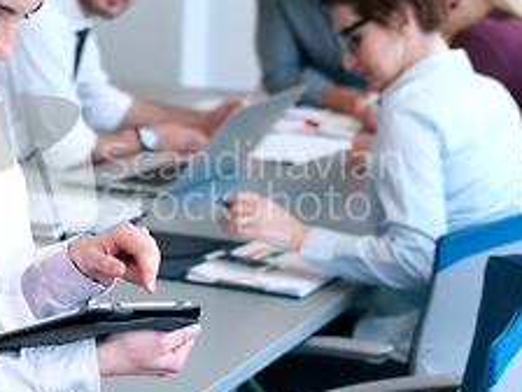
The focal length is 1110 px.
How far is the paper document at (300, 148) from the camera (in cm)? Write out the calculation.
Opposite edges: (257, 144), (347, 150)
Physical size ≈ 25.8 cm
Size in the image = √((347 − 257)² + (150 − 144)²) = 90 px
Distance from the camera = focal length × physical size / size in the image = 1110 × 25.8 / 90 = 318.2 cm
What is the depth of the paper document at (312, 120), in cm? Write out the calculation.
Opposite edges: (277, 120), (361, 128)
Physical size ≈ 26.2 cm
Size in the image = √((361 − 277)² + (128 − 120)²) = 84 px
Distance from the camera = focal length × physical size / size in the image = 1110 × 26.2 / 84 = 346.2 cm
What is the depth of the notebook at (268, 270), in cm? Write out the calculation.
Opposite edges: (203, 259), (333, 279)
Physical size ≈ 26.0 cm
Size in the image = √((333 − 203)² + (279 − 259)²) = 132 px
Distance from the camera = focal length × physical size / size in the image = 1110 × 26.0 / 132 = 218.6 cm
